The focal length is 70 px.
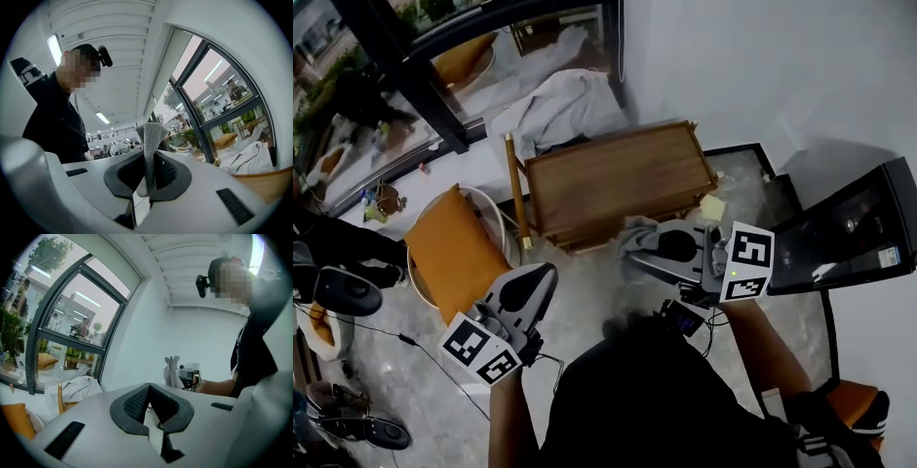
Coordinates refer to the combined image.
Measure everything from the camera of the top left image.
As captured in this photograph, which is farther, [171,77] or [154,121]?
[154,121]

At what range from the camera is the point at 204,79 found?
0.709m

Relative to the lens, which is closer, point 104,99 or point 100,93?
point 100,93

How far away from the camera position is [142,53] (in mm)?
1286

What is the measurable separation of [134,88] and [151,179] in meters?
2.434

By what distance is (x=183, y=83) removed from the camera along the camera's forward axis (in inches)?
41.17

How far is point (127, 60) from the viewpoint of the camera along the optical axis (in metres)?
1.314

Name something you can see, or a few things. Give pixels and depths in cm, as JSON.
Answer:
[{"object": "cloth", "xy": [151, 141], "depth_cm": 8.9}]

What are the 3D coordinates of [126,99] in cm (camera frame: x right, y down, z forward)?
(-90.5, -66.4, 257.8)

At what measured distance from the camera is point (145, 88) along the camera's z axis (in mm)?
1939

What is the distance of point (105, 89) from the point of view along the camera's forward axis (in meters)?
1.811

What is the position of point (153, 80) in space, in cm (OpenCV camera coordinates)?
(10.0, -97.5, 173.6)

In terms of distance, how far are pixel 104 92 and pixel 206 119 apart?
2589mm

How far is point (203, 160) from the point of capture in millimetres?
926

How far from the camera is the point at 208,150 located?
2.621 ft

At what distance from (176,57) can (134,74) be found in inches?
48.59

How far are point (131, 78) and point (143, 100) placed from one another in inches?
34.39

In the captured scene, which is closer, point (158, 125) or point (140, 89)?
point (158, 125)
